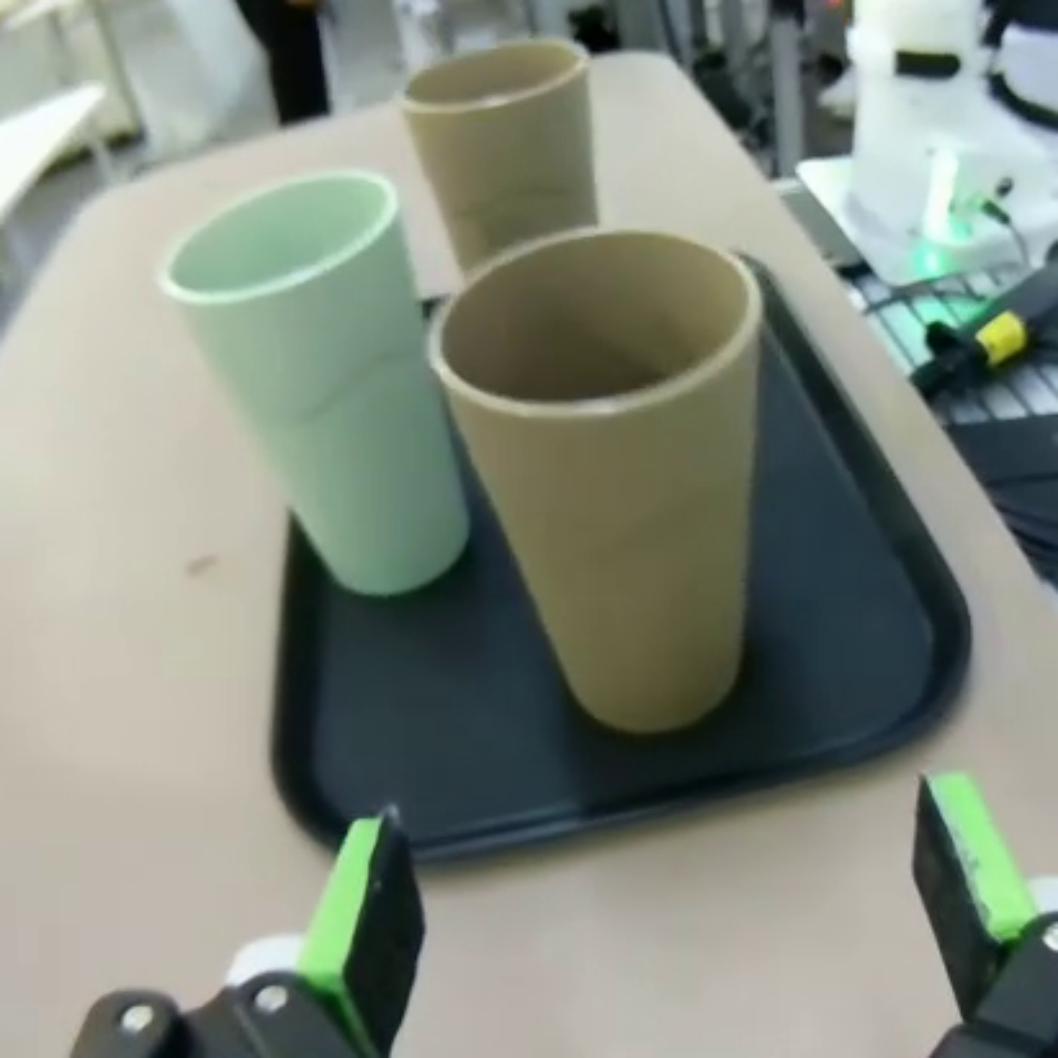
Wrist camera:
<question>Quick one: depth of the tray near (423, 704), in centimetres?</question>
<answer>The tray near (423, 704) sits about 34.6 cm away.</answer>
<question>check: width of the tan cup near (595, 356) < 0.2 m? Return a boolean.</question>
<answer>true</answer>
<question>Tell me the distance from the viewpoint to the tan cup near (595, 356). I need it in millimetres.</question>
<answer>About 289 mm.</answer>
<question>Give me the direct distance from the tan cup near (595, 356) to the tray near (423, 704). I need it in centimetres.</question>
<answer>That's roughly 15.1 cm.</answer>
